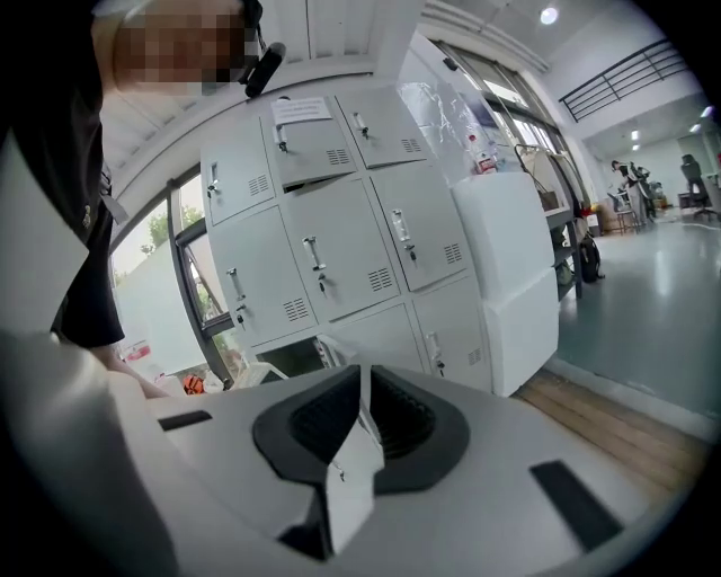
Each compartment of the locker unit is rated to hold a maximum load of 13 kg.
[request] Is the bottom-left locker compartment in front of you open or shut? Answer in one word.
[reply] Open
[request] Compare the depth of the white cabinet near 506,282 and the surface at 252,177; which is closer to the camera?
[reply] surface at 252,177
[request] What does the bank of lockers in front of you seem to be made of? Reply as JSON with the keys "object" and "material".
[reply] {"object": "lockers", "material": "metal"}
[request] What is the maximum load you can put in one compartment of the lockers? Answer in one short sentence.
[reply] Each locker compartment can hold up to 13 kg.
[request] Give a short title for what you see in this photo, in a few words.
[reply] Gripper facing a bank of lockers
